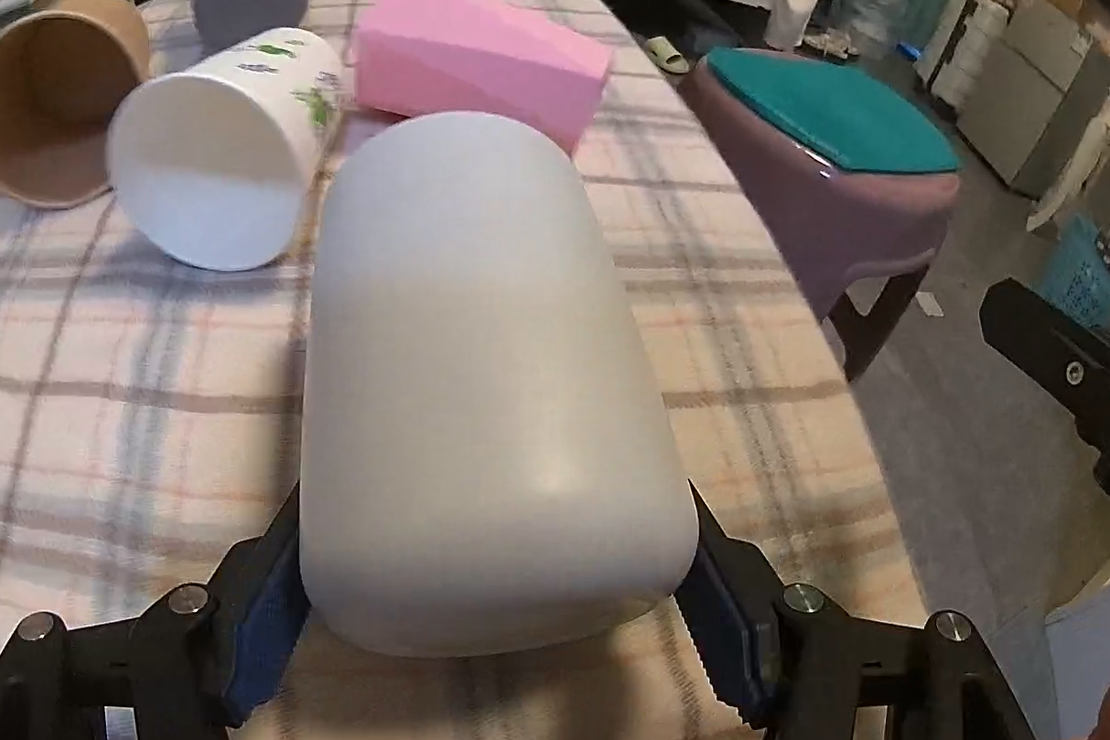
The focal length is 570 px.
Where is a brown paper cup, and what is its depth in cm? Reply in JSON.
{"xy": [53, 111], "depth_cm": 21.2}
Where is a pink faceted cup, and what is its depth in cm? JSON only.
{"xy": [479, 60], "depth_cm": 19.6}
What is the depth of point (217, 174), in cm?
15.4
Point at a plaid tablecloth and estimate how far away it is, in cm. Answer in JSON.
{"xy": [58, 412], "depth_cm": 13.8}
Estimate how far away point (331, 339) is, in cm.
10.1
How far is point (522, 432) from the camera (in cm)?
8.1
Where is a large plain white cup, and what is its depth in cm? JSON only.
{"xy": [479, 376], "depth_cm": 8.6}
